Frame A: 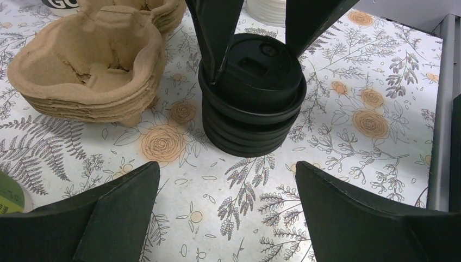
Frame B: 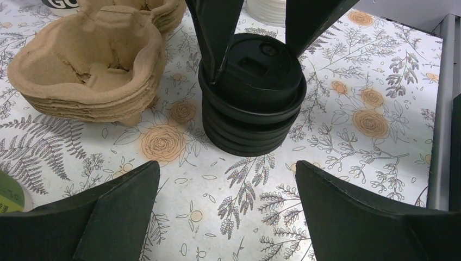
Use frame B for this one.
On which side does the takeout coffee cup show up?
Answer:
left
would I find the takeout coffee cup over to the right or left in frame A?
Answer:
left
